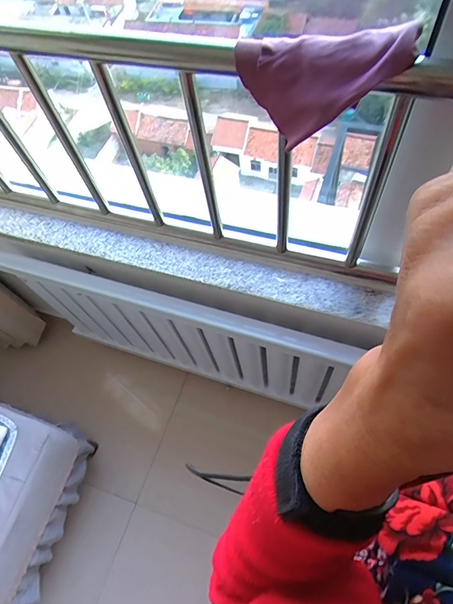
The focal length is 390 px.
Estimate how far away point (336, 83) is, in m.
0.40
